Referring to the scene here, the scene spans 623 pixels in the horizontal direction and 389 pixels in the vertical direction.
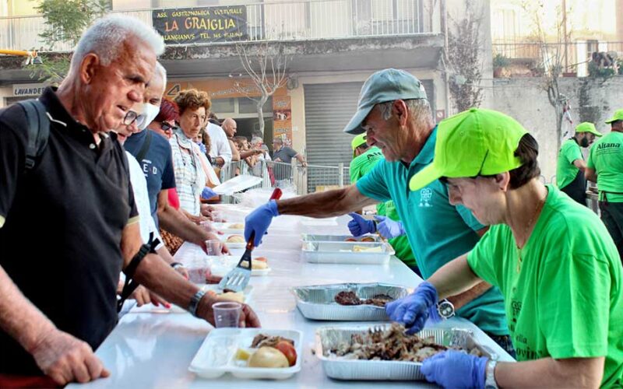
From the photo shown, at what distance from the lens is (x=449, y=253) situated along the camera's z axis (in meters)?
2.70

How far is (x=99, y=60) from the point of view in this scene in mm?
2137

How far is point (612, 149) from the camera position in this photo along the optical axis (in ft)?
26.6

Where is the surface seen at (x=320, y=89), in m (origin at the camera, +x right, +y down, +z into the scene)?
(0.24, -2.82, 15.60)

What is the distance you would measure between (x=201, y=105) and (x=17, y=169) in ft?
12.1

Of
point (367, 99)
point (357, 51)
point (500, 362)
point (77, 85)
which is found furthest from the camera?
point (357, 51)

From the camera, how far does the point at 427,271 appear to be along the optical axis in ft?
9.32

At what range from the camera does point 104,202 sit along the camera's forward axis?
2111 millimetres

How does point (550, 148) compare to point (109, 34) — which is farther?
point (550, 148)

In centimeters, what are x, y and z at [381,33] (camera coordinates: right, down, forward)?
(177, -403, 1451)

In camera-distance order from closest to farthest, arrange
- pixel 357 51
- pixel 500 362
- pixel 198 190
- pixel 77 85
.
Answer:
pixel 500 362, pixel 77 85, pixel 198 190, pixel 357 51

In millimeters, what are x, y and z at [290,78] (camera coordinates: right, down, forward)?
(-545, -3055, 15281)

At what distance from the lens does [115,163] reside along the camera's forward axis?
225 cm

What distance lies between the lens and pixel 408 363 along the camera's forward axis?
167 cm

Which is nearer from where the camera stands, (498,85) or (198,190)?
(198,190)

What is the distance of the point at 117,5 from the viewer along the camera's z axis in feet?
51.8

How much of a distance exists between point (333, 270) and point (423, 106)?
3.44ft

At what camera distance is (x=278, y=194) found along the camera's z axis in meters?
3.83

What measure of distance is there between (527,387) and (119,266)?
1469mm

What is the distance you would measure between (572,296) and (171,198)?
330 centimetres

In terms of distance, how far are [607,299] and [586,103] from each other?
16052 millimetres

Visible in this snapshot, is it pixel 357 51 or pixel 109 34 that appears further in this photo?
pixel 357 51

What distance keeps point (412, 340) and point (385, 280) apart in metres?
1.08
